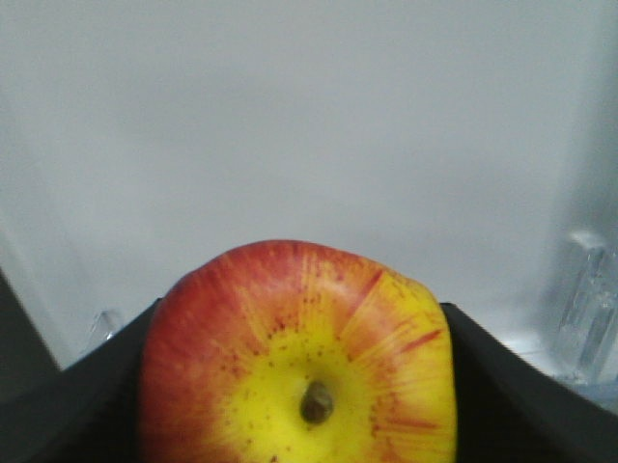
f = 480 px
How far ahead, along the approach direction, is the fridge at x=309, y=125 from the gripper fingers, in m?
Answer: I'd say 0.112m.
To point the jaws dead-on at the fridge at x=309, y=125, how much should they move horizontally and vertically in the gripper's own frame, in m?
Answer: It's 0.003m right and 0.032m up.
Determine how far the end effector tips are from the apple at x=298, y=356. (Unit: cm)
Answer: The fingertips are 3.6cm from the apple at x=298, y=356.
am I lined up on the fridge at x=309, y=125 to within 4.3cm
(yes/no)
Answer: Yes
